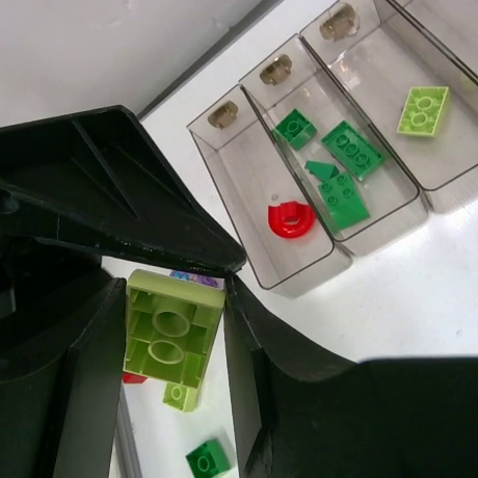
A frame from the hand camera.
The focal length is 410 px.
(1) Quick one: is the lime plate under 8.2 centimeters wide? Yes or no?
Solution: yes
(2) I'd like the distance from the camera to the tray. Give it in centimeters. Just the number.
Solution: 33.9
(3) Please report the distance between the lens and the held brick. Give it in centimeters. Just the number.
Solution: 14.8
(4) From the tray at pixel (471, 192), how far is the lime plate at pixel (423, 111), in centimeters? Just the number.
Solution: 8.6
